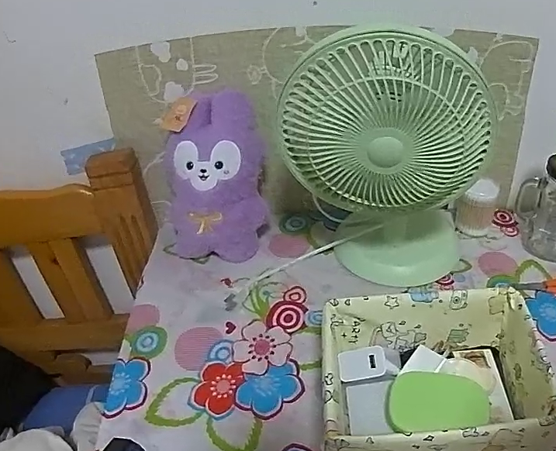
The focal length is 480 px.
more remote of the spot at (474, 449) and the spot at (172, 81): spot at (172, 81)
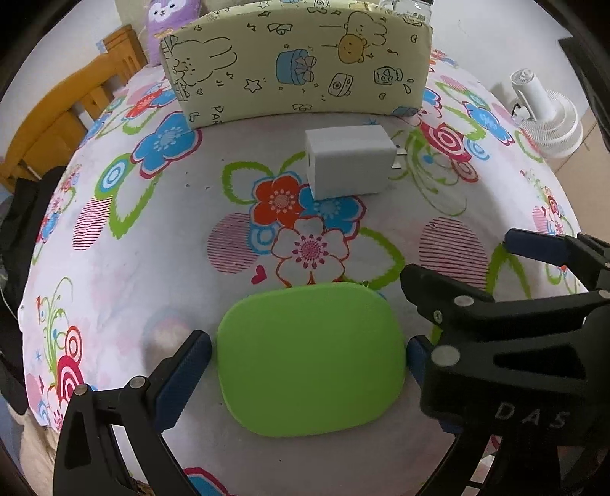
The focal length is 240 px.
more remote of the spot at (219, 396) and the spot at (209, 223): spot at (209, 223)
